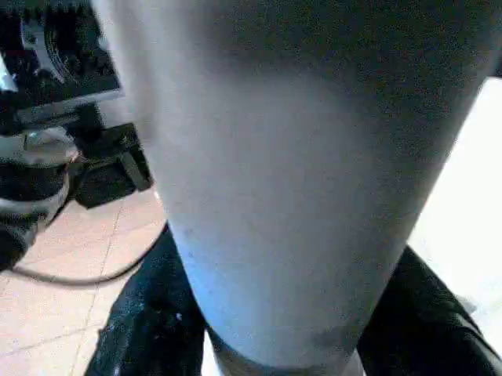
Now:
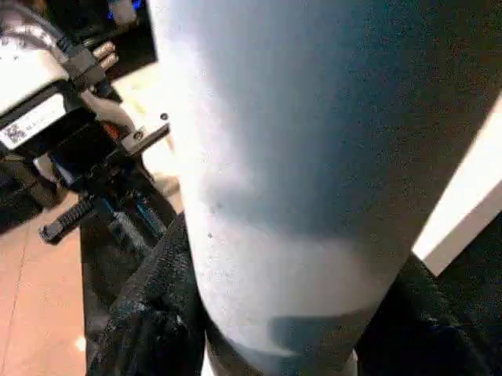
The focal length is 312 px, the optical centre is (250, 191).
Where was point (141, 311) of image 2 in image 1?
on the gripper
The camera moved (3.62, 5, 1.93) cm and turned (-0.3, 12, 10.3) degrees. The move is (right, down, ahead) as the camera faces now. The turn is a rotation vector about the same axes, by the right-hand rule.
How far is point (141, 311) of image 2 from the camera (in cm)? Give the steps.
Same point in image 1: it moves with the camera, so can't triangulate
Estimated depth: about 6.6 cm
